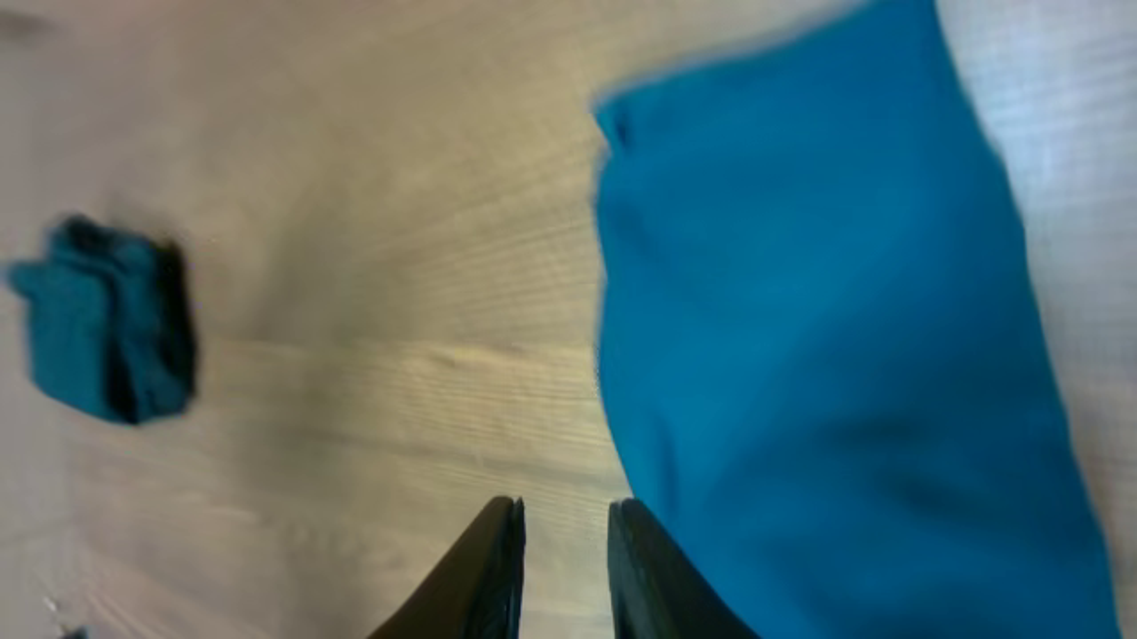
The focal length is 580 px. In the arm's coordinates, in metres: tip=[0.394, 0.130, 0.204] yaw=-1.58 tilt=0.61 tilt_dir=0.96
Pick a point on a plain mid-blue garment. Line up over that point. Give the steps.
Plain mid-blue garment: pixel (830, 391)
Going straight down, the gripper lands at: (776, 360)
Error right in the image ≈ 0.022 m
Error up in the image ≈ -0.012 m
Image right, in the arm's axes = (cos(yaw), sin(yaw)) = (cos(-1.58), sin(-1.58)) = (-0.009, -1.000)
Image up, in the arm's axes = (-sin(yaw), cos(yaw)) = (1.000, -0.009)
Move = error right × image right + error up × image up = 0.022 × (-0.009, -1.000) + (-0.012) × (1.000, -0.009) = (-0.012, -0.022) m
Goal = tip + move = (0.394, 0.130) + (-0.012, -0.022) = (0.382, 0.108) m
Length of the move = √((-0.012)² + (-0.022)²) = 0.025 m
Lined up already (within 0.02 m)? 0.025 ≥ 0.02, so no
